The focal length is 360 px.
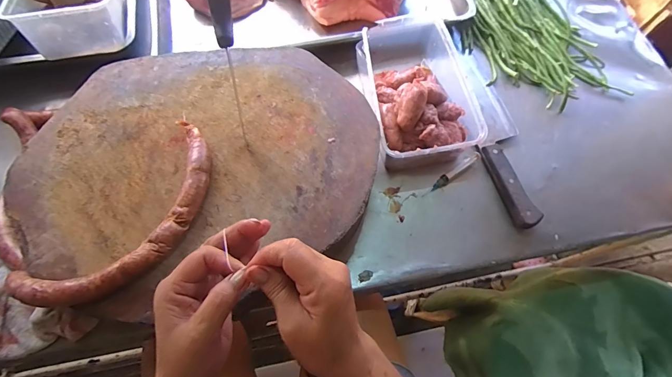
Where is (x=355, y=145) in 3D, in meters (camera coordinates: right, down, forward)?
(0.026, -0.059, 0.491)

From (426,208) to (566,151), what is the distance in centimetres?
26.8

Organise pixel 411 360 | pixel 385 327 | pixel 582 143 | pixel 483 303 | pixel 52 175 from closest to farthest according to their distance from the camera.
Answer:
pixel 52 175
pixel 385 327
pixel 582 143
pixel 483 303
pixel 411 360

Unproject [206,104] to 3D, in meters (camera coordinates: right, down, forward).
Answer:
(-0.186, -0.120, 0.508)

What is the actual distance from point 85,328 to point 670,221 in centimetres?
85.8

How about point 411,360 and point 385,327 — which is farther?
point 411,360

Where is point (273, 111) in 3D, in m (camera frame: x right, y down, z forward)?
(-0.090, -0.111, 0.508)

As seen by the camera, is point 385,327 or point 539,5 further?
point 539,5

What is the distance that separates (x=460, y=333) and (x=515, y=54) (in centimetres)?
55.7

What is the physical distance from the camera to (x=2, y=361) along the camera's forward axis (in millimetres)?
444

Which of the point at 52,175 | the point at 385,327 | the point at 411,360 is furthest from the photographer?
the point at 411,360

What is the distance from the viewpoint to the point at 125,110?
0.496 m

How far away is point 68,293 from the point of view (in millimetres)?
372

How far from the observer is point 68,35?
0.554 m

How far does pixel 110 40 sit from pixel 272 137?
340mm

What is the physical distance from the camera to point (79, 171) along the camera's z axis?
456 millimetres

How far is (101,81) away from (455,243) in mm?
570

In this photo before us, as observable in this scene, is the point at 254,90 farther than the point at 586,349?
No

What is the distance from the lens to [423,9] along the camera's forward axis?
706 millimetres

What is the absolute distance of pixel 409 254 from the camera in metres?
0.528

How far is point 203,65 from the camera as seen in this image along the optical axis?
1.748 feet

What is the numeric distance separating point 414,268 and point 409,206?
0.094 meters

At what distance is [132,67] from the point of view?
52.0 cm
